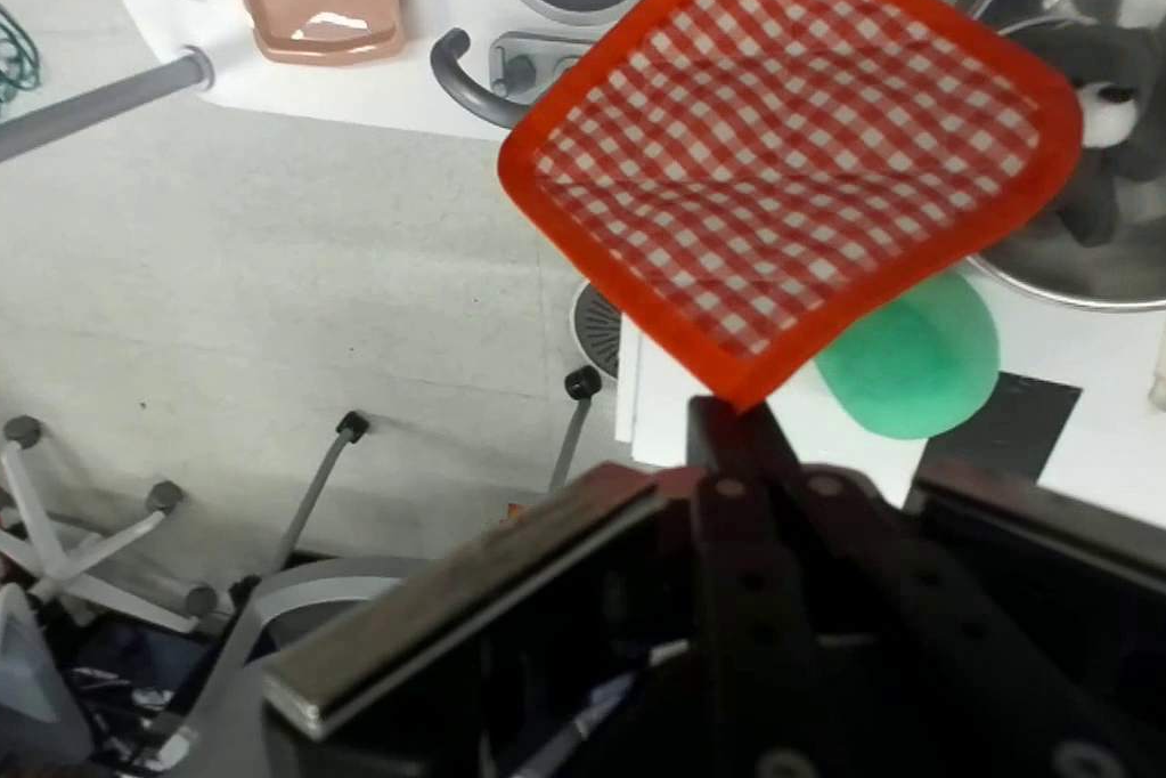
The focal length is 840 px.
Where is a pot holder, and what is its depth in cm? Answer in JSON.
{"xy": [815, 205], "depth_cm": 15.8}
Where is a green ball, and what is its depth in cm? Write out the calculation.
Pixel: (912, 363)
Edge pixels: (844, 410), (993, 322)
Apparent span = √((993 − 844)² + (410 − 322)²) = 173 px
Physical span ≈ 5.9 cm
Distance = focal length × physical span ÷ apparent span = 840 × 5.9 ÷ 173 = 28.6 cm
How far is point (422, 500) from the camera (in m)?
1.760
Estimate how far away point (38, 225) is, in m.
1.641
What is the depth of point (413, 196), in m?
1.360
